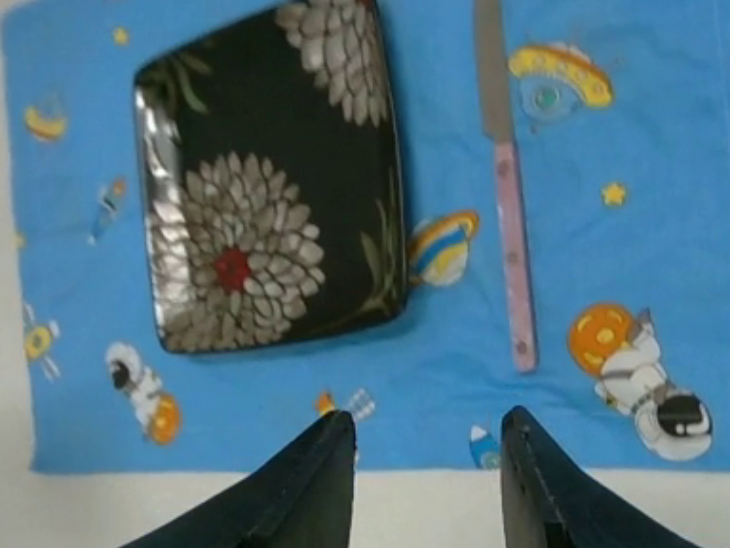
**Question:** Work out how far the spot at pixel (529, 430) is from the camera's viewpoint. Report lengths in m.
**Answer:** approx. 0.124 m

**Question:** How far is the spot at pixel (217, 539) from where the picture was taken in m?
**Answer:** approx. 0.084 m

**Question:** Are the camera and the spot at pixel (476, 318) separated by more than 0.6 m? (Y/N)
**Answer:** N

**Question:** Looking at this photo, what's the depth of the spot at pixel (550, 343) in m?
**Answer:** approx. 0.365 m

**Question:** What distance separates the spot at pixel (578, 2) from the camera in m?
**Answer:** approx. 0.366 m

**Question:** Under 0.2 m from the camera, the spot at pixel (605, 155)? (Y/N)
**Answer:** N

